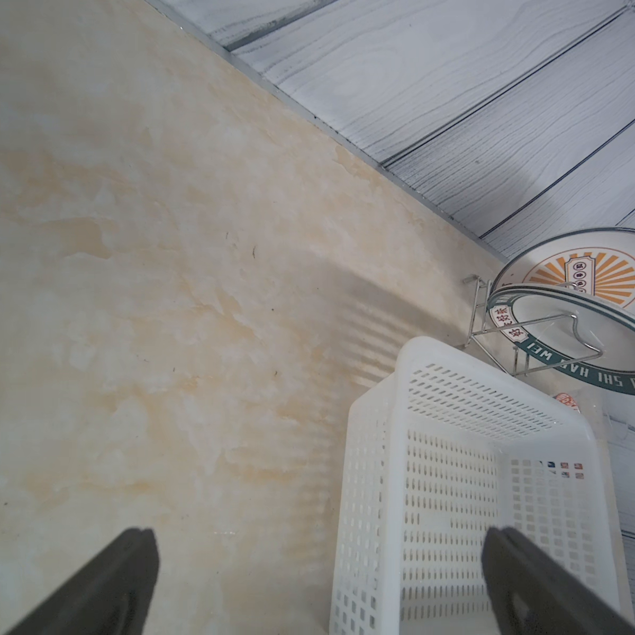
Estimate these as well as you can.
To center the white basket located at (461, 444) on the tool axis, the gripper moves 18.6cm to the right and 22.0cm down.
